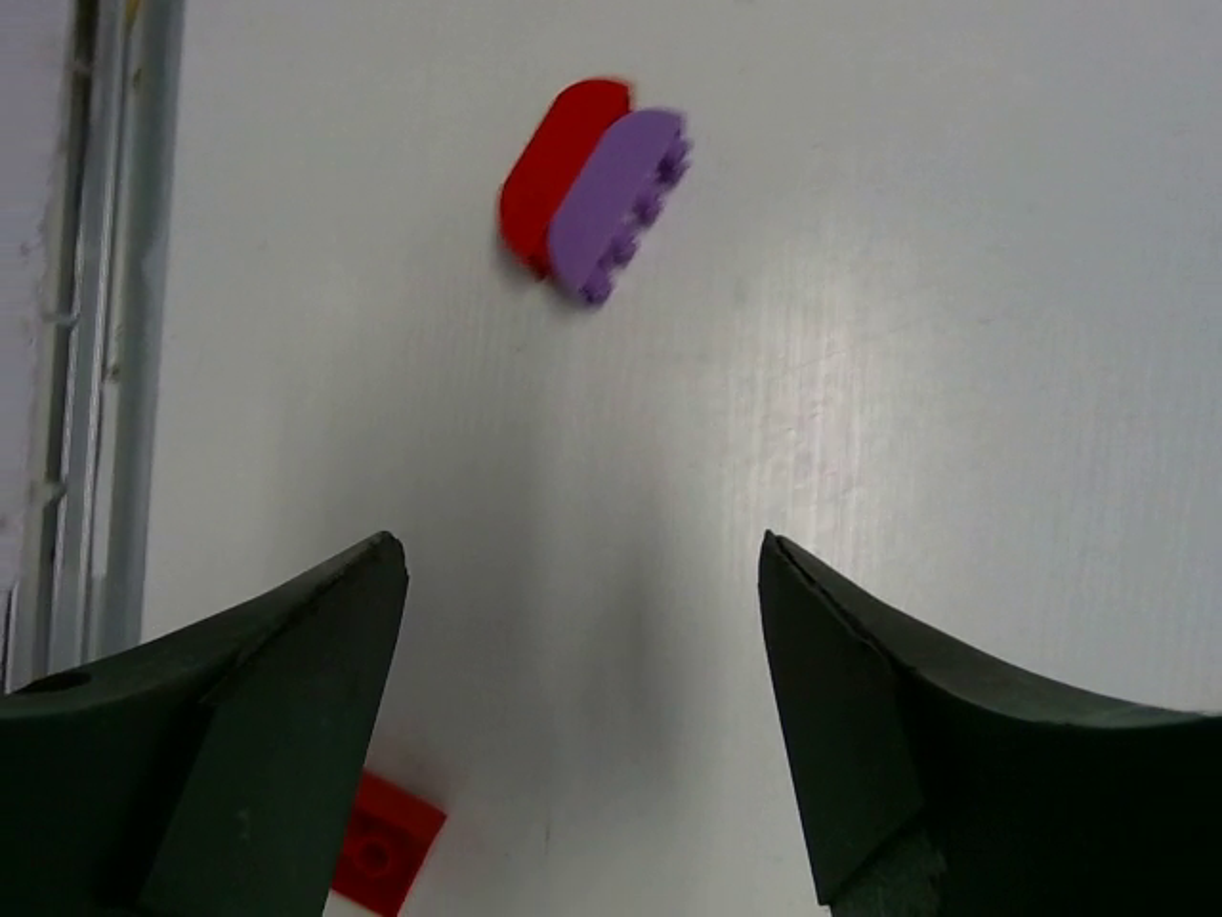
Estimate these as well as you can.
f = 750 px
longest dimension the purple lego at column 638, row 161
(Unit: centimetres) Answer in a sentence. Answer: The longest side of the purple lego at column 638, row 161 is approximately 6.4 centimetres.
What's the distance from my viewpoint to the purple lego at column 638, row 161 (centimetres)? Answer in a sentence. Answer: Seen from the camera, the purple lego at column 638, row 161 lies at a depth of 23.0 centimetres.
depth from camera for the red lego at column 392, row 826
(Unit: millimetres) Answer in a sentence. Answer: The distance between the lens and the red lego at column 392, row 826 is 249 millimetres.
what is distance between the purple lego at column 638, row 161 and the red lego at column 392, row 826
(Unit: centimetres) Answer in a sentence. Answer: The purple lego at column 638, row 161 and the red lego at column 392, row 826 sit about 23.0 centimetres from each other.
